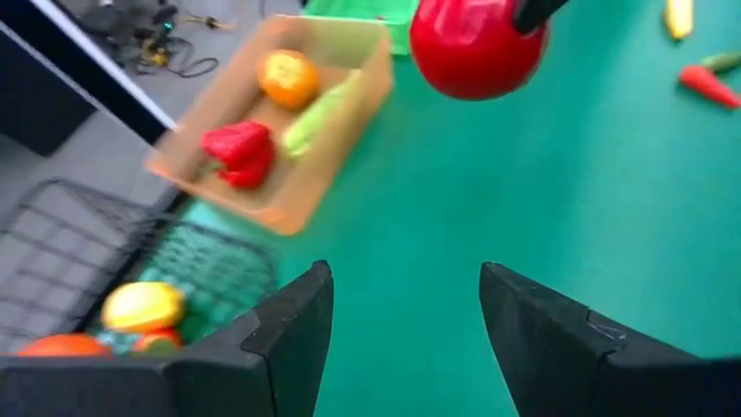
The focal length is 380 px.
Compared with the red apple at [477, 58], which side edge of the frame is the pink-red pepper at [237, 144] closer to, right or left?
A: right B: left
B
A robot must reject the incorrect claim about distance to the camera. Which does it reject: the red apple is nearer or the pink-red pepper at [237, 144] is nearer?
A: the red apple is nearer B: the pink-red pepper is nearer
B
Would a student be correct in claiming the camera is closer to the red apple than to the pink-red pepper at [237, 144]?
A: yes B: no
A
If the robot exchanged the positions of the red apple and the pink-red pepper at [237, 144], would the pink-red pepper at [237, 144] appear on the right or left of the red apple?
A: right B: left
A
